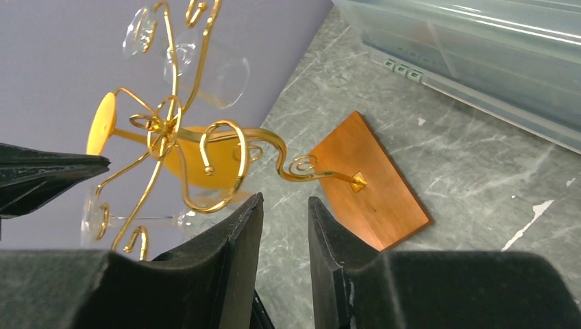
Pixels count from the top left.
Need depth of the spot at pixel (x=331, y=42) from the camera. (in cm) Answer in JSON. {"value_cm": 59.7}
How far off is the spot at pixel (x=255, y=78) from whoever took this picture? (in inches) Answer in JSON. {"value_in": 25.4}
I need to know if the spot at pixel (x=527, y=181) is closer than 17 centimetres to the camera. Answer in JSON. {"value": false}
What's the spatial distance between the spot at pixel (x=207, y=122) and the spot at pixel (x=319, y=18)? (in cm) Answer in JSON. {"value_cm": 32.9}
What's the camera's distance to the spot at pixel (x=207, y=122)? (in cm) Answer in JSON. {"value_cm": 64.4}
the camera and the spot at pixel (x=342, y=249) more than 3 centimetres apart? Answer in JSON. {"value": true}
